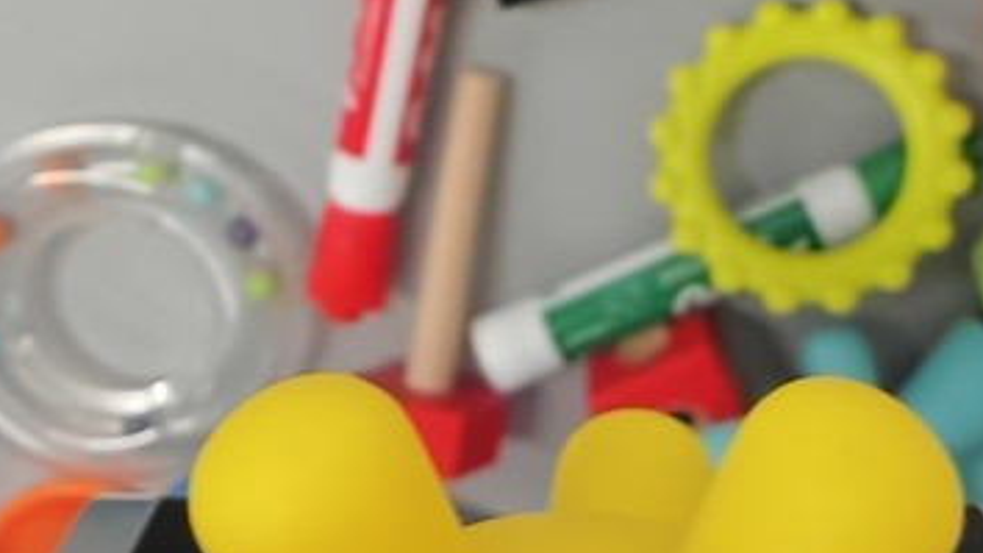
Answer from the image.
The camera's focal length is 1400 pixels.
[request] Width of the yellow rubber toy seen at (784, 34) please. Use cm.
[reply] 6.4 centimetres
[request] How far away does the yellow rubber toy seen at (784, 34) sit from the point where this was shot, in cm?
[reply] 29.9 centimetres
